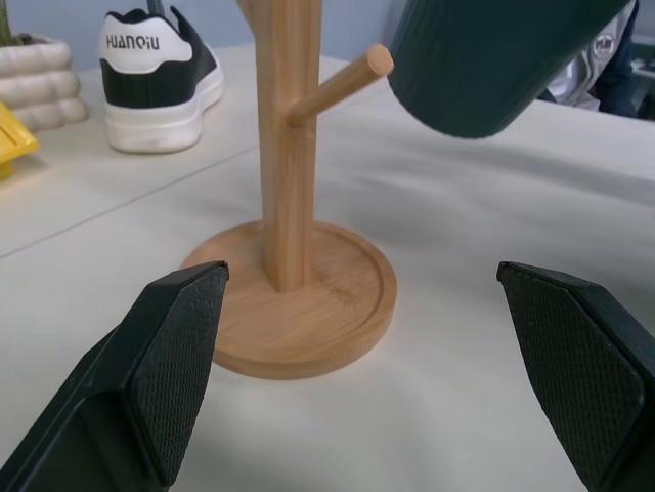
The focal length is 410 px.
distance from camera to the surface at (148,304)? I need it in cm. No need to be exact.
Answer:
7
Where in the image can you see the mug tree?
Answer:
(289,155)
